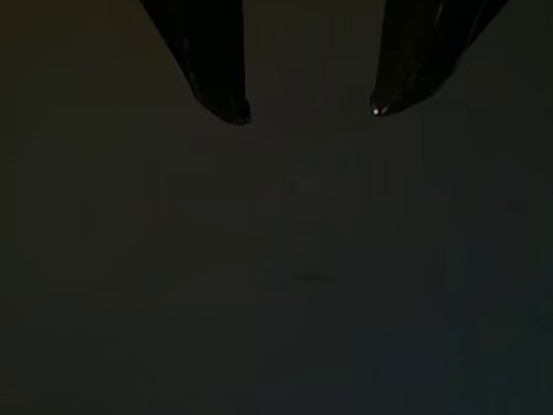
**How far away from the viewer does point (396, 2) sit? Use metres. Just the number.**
0.091

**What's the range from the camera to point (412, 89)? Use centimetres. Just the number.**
9.3

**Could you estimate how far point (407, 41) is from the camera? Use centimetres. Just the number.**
8.9

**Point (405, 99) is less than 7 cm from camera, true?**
No.

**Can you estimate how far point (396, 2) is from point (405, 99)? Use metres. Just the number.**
0.016

